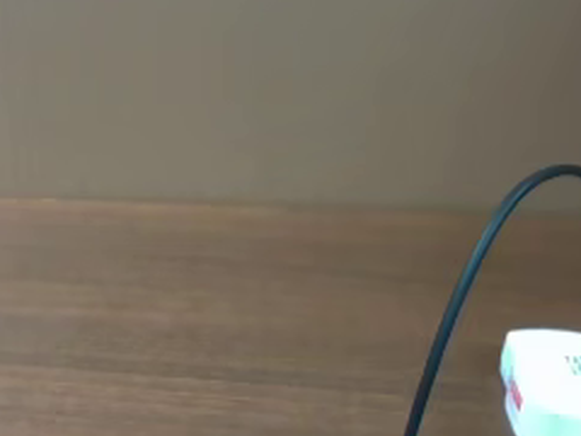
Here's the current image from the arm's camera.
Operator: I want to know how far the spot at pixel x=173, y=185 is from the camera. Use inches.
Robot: about 25.6 in
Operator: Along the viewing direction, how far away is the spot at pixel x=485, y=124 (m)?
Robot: about 0.634 m
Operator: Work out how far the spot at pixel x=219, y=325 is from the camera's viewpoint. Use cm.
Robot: about 47.9 cm
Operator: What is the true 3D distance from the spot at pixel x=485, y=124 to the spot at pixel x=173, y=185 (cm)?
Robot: about 25.3 cm
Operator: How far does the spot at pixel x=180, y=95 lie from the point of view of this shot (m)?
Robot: about 0.617 m
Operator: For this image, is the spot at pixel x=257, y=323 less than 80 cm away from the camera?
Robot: yes
